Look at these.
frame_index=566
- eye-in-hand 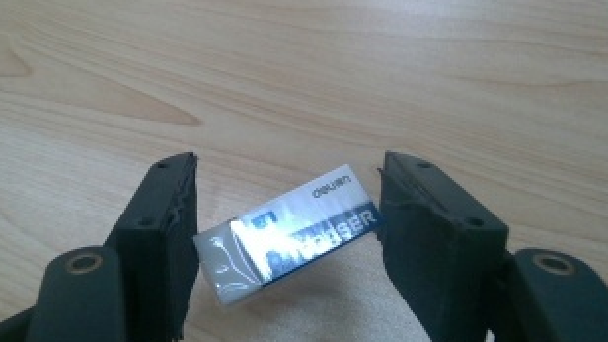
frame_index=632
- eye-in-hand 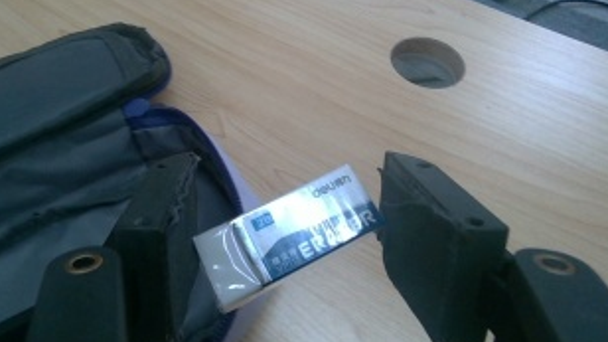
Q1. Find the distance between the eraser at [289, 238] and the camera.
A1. Approx. 9.0 centimetres.

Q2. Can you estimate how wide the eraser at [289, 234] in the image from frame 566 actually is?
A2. Approx. 1.5 centimetres.

